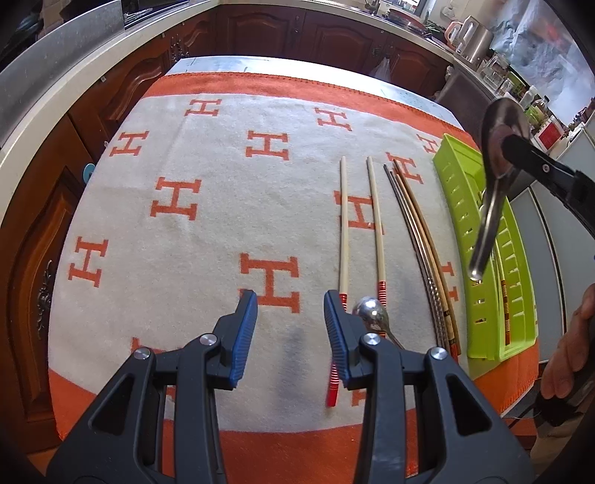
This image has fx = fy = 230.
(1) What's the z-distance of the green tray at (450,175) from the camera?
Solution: The camera is 24.2 cm from the green tray at (450,175).
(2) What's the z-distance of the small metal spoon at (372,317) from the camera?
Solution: The camera is 16.7 cm from the small metal spoon at (372,317).
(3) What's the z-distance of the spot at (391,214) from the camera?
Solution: The camera is 22.1 cm from the spot at (391,214).
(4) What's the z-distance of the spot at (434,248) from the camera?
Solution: The camera is 20.6 cm from the spot at (434,248).
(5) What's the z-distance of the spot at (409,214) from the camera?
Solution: The camera is 22.3 cm from the spot at (409,214).
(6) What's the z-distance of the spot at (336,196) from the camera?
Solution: The camera is 21.9 cm from the spot at (336,196).
